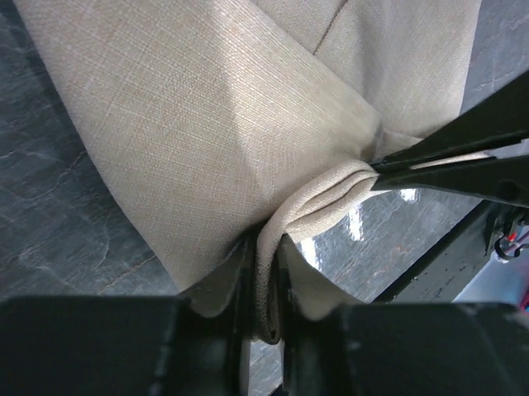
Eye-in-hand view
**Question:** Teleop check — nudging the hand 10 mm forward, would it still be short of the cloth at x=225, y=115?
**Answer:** Yes.

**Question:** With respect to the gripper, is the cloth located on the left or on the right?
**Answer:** left

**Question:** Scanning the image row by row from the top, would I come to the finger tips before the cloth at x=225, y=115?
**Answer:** No.

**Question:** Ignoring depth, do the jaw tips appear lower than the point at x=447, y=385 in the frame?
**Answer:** No.

